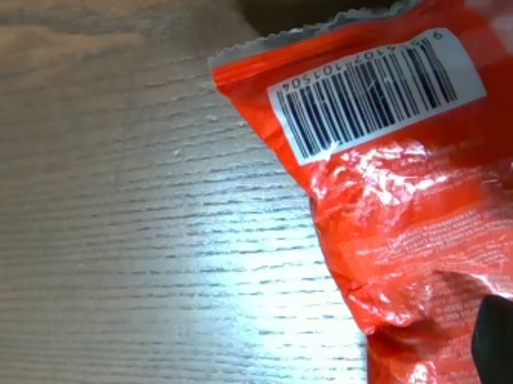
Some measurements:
Lining my fingers up with the barcode takes a sideways move of four centimetres to the right.
Along the camera's viewing axis, the barcode is eleven centimetres out.
In tool coordinates, the vertical delta from the gripper's pointing axis to the barcode is four centimetres up.
